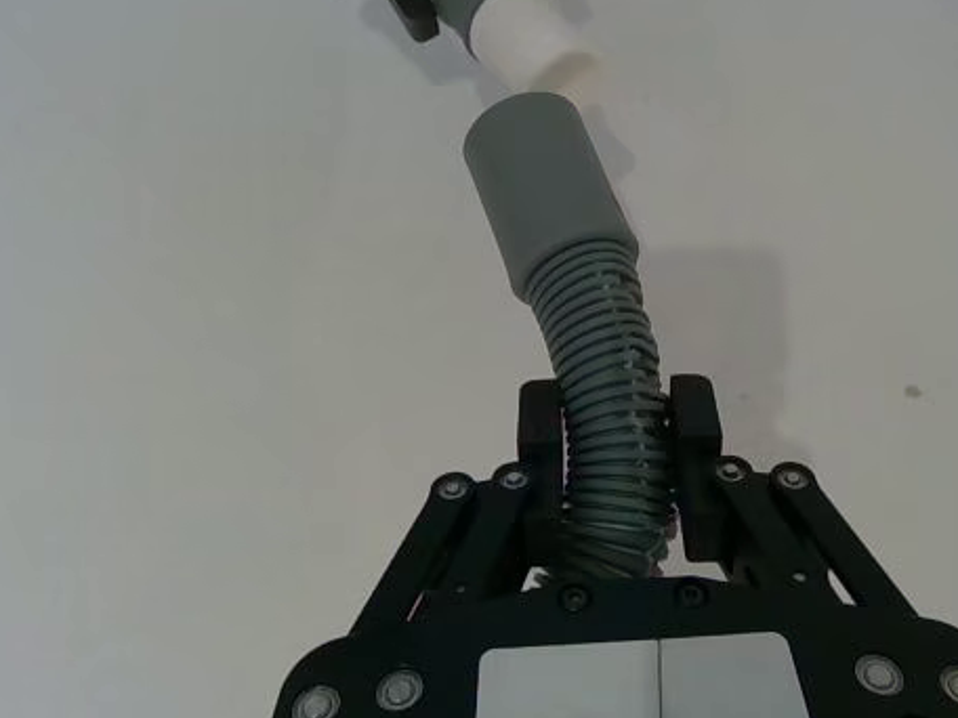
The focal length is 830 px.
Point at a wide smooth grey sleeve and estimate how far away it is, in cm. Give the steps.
Pixel: (536, 196)
Opposite edges: (486, 215), (599, 164)
Size in the image = sqrt((599 - 486)^2 + (215 - 164)^2) = 124 px
True size ≈ 2.7 cm
Depth = focal length * true size / size in the image = 830 * 2.7 / 124 = 18.1 cm
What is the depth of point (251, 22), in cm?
37.1
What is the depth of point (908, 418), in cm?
29.6
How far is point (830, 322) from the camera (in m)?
0.313
